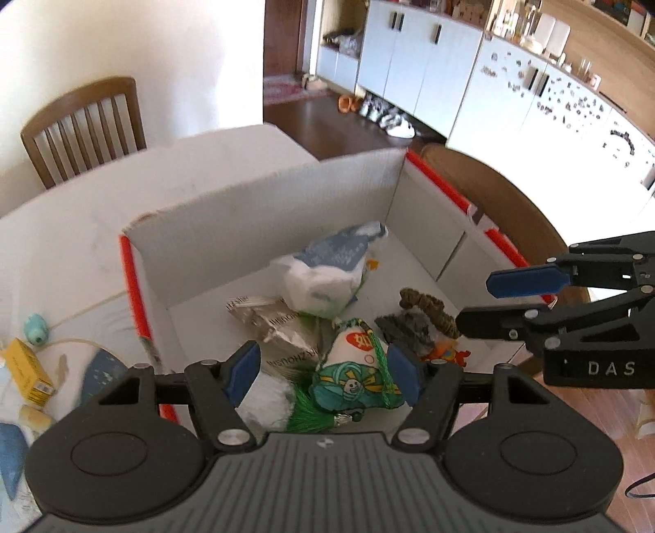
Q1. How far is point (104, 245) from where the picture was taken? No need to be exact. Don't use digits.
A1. Thirty-two centimetres

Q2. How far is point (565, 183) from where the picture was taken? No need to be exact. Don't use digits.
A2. One hundred twenty-one centimetres

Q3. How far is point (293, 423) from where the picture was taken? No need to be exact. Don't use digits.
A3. Twenty centimetres

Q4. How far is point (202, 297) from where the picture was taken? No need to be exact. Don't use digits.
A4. Twenty-nine centimetres

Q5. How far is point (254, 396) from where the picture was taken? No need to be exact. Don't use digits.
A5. Twenty-two centimetres

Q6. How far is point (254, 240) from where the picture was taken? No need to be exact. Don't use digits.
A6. Twenty-eight centimetres

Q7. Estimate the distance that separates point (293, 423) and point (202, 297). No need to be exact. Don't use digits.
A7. Sixteen centimetres

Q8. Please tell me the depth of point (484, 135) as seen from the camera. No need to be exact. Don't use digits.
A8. One hundred fifty-two centimetres

